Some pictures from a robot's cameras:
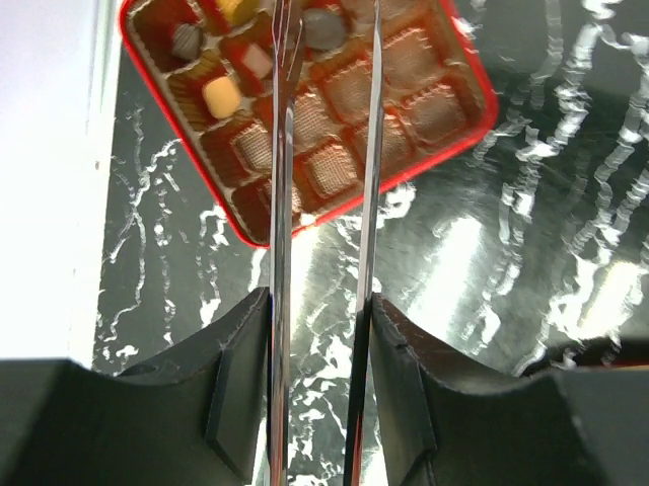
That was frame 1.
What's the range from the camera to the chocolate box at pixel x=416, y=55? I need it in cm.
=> The chocolate box at pixel x=416, y=55 is at a depth of 27.1 cm.
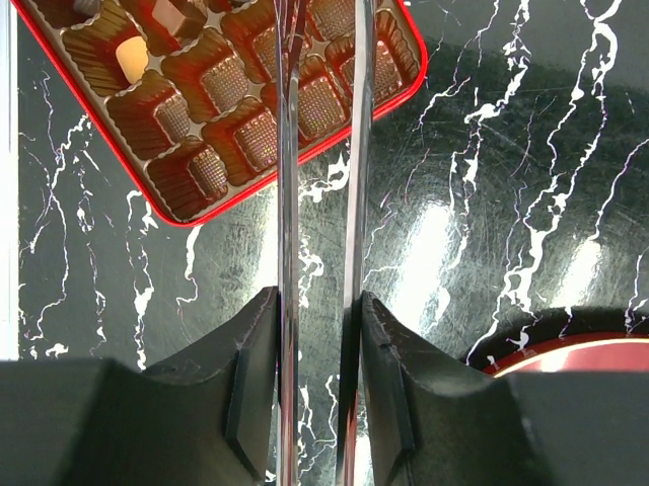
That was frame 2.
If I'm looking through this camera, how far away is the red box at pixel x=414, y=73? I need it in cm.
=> In camera coordinates, the red box at pixel x=414, y=73 has a depth of 22.1 cm.
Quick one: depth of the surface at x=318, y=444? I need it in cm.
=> The estimated depth of the surface at x=318, y=444 from the camera is 34.9 cm.
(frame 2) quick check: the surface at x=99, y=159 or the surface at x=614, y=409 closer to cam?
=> From the camera's viewpoint, the closer of the surface at x=99, y=159 and the surface at x=614, y=409 is the surface at x=614, y=409.
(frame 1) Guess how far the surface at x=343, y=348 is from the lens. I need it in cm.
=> From the lens, the surface at x=343, y=348 is about 34.4 cm away.
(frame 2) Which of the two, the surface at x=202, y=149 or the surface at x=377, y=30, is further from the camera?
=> Between the surface at x=202, y=149 and the surface at x=377, y=30, the greater distance from the camera belongs to the surface at x=202, y=149.
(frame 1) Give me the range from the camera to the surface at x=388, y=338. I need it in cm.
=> The surface at x=388, y=338 has a depth from the camera of 10.3 cm.
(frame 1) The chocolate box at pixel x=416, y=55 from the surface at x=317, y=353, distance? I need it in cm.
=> Straight-line distance, the chocolate box at pixel x=416, y=55 to the surface at x=317, y=353: 25.0 cm.
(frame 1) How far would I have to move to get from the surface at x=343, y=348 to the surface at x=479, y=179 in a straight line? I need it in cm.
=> The segment joining the surface at x=343, y=348 and the surface at x=479, y=179 has a length of 17.8 cm.
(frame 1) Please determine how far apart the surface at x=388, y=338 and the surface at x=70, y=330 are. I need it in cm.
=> The 3D distance between the surface at x=388, y=338 and the surface at x=70, y=330 comes to 39.7 cm.
